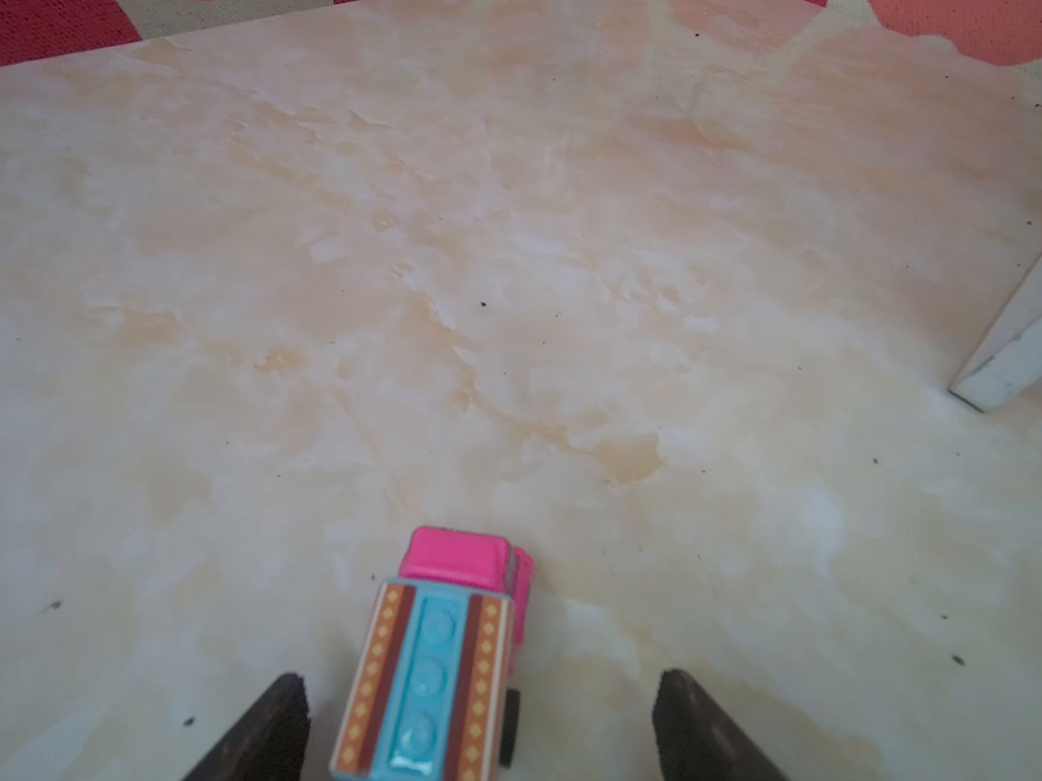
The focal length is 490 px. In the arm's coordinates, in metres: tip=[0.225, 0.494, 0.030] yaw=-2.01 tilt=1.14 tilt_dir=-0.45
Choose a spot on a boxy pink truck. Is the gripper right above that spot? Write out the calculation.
Boxy pink truck: at (425, 706)
Where the gripper would land: (475, 696)
Gap right in the picture ≈ -0.009 m
Gap up in the picture ≈ -0.004 m
Picture right, in the arm's axes = (cos(yaw), sin(yaw)) = (cos(-2.01), sin(-2.01)) = (-0.425, -0.905)
Picture up, in the arm's axes = (-sin(yaw), cos(yaw)) = (0.905, -0.425)
Move = gap right · picture right + gap up · picture up = -0.009 · (-0.425, -0.905) + (-0.004) · (0.905, -0.425) = (0.000, 0.010) m
New position = tip + move = (0.225, 0.494) + (0.000, 0.010) = (0.225, 0.504) m
Distance to move = √(0.000² + 0.010²) = 0.010 m
Lined up (within 0.02 m)? 0.010 < 0.02, so yes
